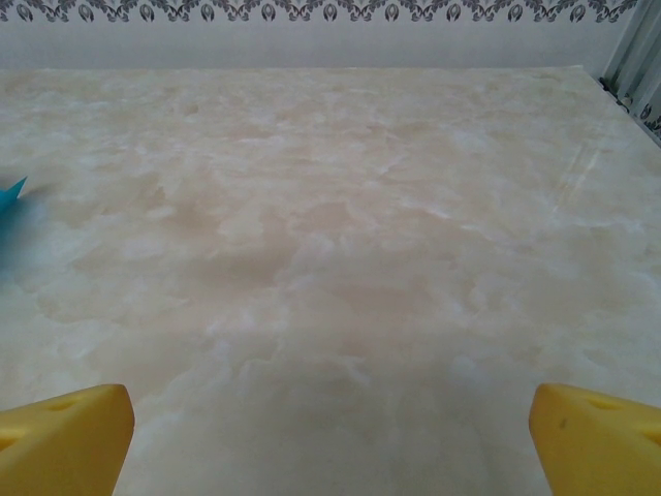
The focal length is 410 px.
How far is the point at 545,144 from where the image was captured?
310mm

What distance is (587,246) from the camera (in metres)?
0.237

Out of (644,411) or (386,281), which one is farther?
(386,281)

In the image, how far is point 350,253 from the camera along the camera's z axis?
0.234 metres

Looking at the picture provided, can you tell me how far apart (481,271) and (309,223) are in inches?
4.10

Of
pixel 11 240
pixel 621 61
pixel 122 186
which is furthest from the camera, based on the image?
pixel 621 61

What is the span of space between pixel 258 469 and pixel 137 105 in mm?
320

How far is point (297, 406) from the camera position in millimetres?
174

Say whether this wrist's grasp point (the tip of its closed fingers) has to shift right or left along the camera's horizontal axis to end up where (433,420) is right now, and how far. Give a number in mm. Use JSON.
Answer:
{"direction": "right", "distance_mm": 42}

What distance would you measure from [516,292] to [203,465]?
0.170 m

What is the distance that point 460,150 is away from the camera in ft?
0.996

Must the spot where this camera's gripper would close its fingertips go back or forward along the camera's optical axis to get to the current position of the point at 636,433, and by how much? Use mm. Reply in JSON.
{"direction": "back", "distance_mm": 25}

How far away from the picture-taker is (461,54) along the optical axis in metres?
0.410

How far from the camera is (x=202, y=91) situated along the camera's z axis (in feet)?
1.211

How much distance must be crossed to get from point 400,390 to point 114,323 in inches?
5.63

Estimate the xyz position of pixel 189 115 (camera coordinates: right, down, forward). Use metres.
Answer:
(-0.119, -0.115, 0.340)

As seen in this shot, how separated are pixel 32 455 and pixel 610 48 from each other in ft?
1.750

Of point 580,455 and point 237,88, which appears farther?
point 237,88

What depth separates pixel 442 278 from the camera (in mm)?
221

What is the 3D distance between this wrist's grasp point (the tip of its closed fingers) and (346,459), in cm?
8.1

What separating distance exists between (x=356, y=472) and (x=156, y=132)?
0.287m

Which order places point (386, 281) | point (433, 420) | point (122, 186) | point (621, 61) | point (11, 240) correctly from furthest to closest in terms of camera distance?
point (621, 61) → point (122, 186) → point (11, 240) → point (386, 281) → point (433, 420)

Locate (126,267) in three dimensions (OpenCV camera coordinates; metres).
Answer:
(-0.115, 0.008, 0.227)

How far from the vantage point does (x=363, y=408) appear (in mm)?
173

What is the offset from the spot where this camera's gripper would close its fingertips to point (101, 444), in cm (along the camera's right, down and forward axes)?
(-4.7, 0.4, -1.1)

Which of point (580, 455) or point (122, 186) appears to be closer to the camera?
point (580, 455)

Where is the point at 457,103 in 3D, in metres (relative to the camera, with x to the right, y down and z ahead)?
(0.110, -0.130, 0.353)
